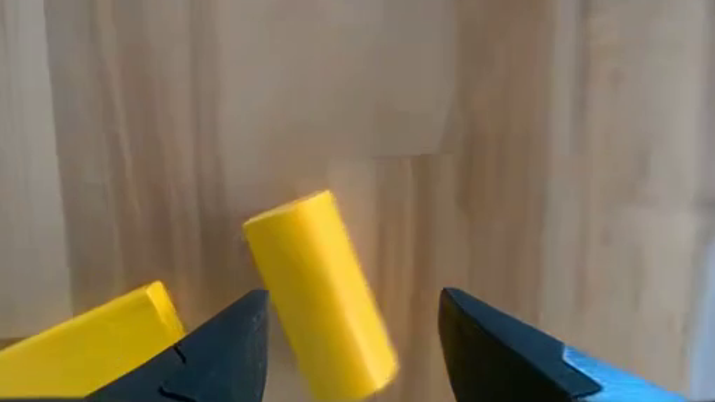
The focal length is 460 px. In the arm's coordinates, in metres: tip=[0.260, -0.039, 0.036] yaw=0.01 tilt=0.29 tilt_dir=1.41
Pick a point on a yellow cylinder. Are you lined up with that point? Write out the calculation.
Yellow cylinder: pixel (321, 317)
Spot straight below the gripper: (352, 290)
Gap right in the picture ≈ -0.008 m
Gap up in the picture ≈ -0.007 m
Picture right, in the arm's axes = (cos(yaw), sin(yaw)) = (cos(0.01), sin(0.01)) = (1.000, 0.010)
Picture up, in the arm's axes = (-sin(yaw), cos(yaw)) = (-0.010, 1.000)
Move = gap right * picture right + gap up * picture up = -0.008 * (1.000, 0.010) + (-0.007) * (-0.010, 1.000) = (-0.008, -0.007) m
New position = tip + move = (0.260, -0.039) + (-0.008, -0.007) = (0.252, -0.046) m
Length of the move = sqrt((-0.008)^2 + (-0.007)^2) = 0.011 m
Lined up (within 0.02 m)? 0.011 < 0.02, so yes
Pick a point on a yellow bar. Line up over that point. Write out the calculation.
Yellow bar: pixel (63, 346)
Spot straight below the gripper: (352, 290)
Gap right in the picture ≈ -0.089 m
Gap up in the picture ≈ -0.022 m
Picture right, in the arm's axes = (cos(yaw), sin(yaw)) = (cos(0.01), sin(0.01)) = (1.000, 0.010)
Picture up, in the arm's axes = (-sin(yaw), cos(yaw)) = (-0.010, 1.000)
Move = gap right * picture right + gap up * picture up = -0.089 * (1.000, 0.010) + (-0.022) * (-0.010, 1.000) = (-0.089, -0.023) m
New position = tip + move = (0.260, -0.039) + (-0.089, -0.023) = (0.171, -0.062) m
Length of the move = sqrt((-0.089)^2 + (-0.023)^2) = 0.092 m
Lined up already (within 0.02 m)? 0.092 >= 0.02, so no
